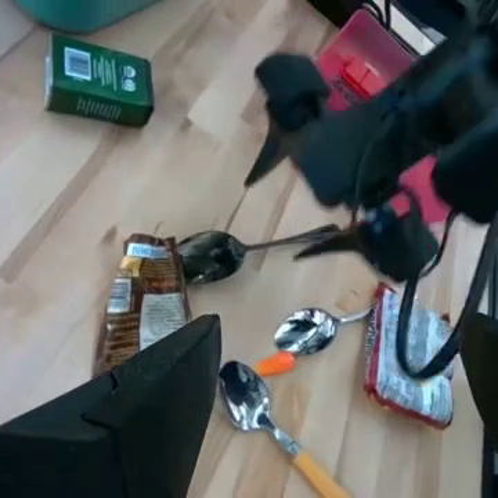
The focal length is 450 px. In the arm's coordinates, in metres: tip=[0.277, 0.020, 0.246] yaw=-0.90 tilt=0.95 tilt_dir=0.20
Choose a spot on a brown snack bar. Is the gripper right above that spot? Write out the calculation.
Brown snack bar: pixel (147, 311)
Where the gripper would land: (115, 424)
Error right in the picture ~ 0.006 m
Error up in the picture ~ 0.078 m
Picture right, in the arm's axes = (cos(yaw), sin(yaw)) = (cos(-0.90), sin(-0.90)) = (0.622, -0.783)
Picture up, in the arm's axes = (-sin(yaw), cos(yaw)) = (0.783, 0.622)
Move = error right * picture right + error up * picture up = 0.006 * (0.622, -0.783) + 0.078 * (0.783, 0.622) = (0.065, 0.044) m
Target = tip + move = (0.277, 0.020) + (0.065, 0.044) = (0.342, 0.064) m
Distance to move = sqrt(0.065**2 + 0.044**2) = 0.078 m
Lined up (within 0.02 m)? 0.078 >= 0.02, so no
